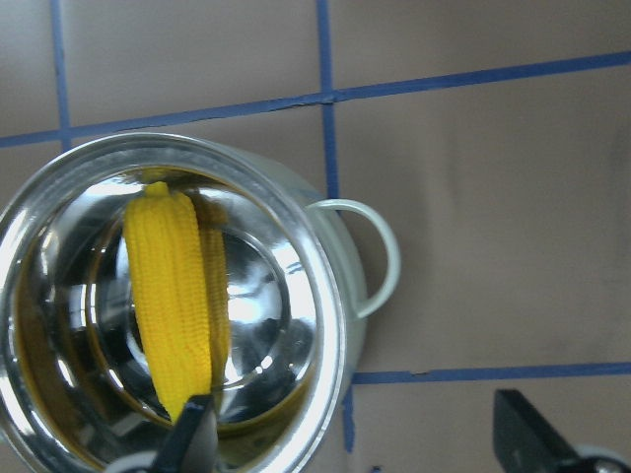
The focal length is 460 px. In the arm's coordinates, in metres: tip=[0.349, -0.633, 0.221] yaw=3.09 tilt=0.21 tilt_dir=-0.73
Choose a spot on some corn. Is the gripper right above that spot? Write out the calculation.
Corn: pixel (178, 309)
Where the gripper would land: (380, 313)
Error right in the picture ≈ -0.133 m
Error up in the picture ≈ 0.015 m
Picture right, in the arm's axes = (cos(yaw), sin(yaw)) = (cos(3.09), sin(3.09)) = (-0.999, 0.052)
Picture up, in the arm's axes = (-sin(yaw), cos(yaw)) = (-0.052, -0.999)
Move = error right · picture right + error up · picture up = -0.133 · (-0.999, 0.052) + 0.015 · (-0.052, -0.999) = (0.132, -0.022) m
Goal = tip + move = (0.349, -0.633) + (0.132, -0.022) = (0.481, -0.655) m
Distance to move = √(0.132² + (-0.022)²) = 0.134 m
Lined up (within 0.02 m)? 0.134 ≥ 0.02, so no
